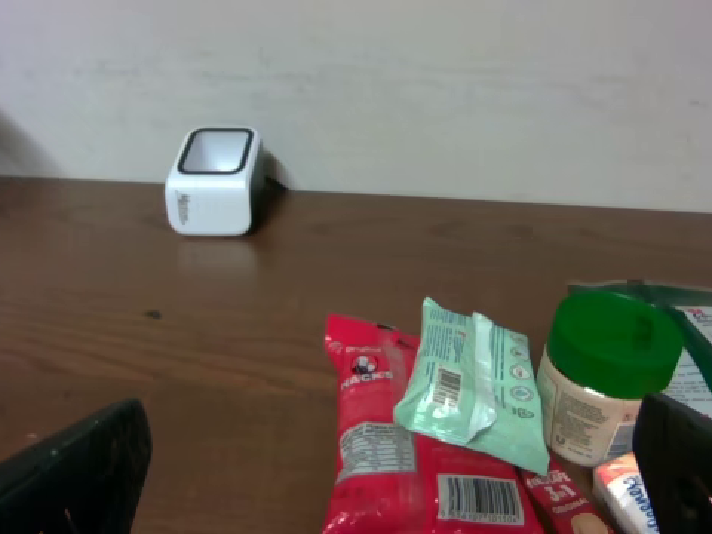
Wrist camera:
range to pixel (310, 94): 0.563 meters
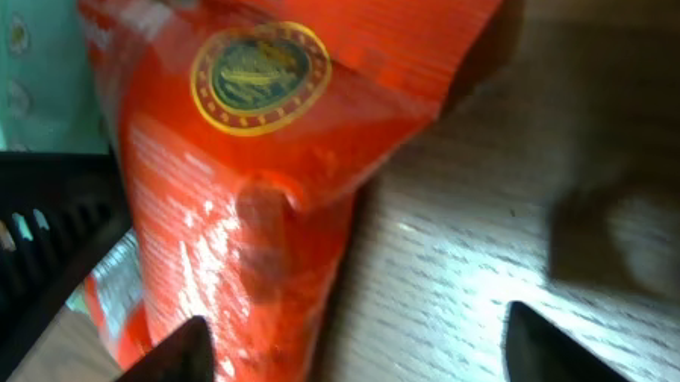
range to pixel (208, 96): 0.100 meters
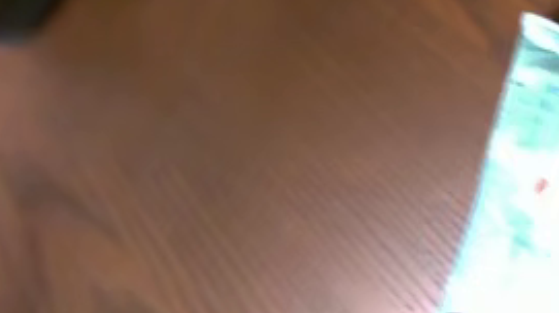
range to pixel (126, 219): 0.351 meters
